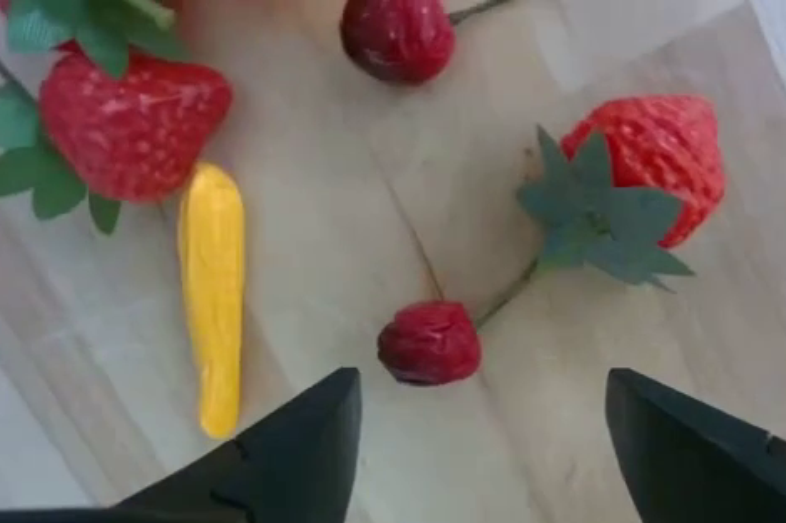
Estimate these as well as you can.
* **farthest of the small dark red berry and the dimpled strawberry:** the small dark red berry
* **width across the small dark red berry:** 0.021 m
